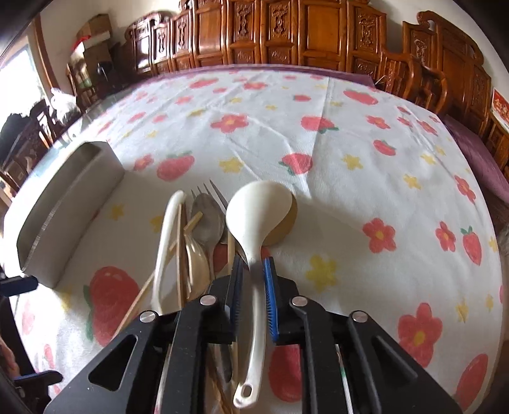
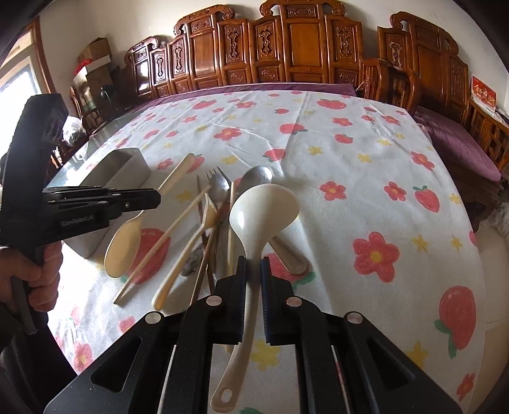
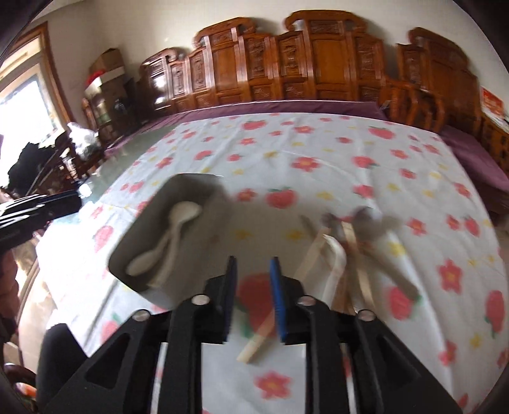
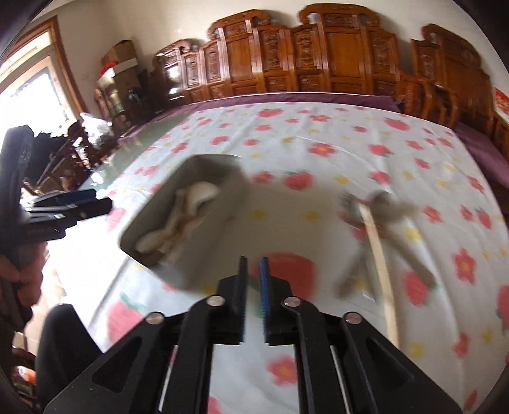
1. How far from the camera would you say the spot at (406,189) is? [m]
~0.246 m
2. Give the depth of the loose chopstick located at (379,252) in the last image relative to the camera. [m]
~0.196 m
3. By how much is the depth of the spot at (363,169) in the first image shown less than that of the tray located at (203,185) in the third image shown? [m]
0.140 m
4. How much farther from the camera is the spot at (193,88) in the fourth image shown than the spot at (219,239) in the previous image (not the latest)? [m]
1.067 m
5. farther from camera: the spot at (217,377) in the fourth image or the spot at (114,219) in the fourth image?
The spot at (114,219) in the fourth image
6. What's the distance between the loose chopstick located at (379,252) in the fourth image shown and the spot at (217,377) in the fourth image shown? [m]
~0.227 m
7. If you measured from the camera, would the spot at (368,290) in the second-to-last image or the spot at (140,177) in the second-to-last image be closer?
The spot at (368,290) in the second-to-last image
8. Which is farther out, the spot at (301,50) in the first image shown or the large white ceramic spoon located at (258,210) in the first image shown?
The spot at (301,50) in the first image shown
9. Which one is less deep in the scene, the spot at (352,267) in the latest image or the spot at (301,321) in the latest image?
The spot at (301,321) in the latest image
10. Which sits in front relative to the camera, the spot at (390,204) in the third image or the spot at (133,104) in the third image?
The spot at (390,204) in the third image
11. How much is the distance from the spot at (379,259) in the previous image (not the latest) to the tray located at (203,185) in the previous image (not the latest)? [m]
~0.295 m
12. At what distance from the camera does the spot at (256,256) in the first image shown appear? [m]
~0.122 m
